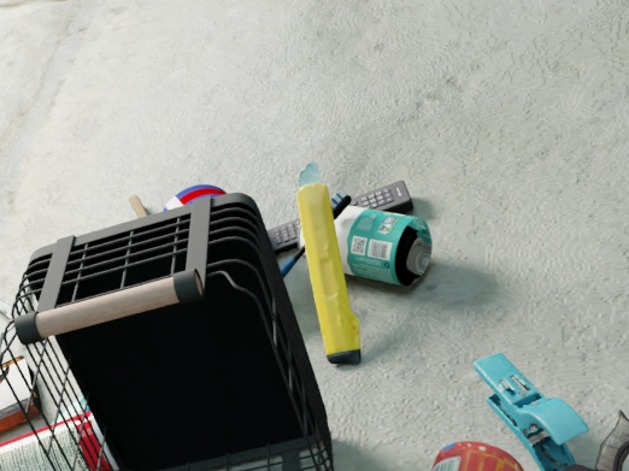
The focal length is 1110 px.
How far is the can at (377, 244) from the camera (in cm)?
89.7
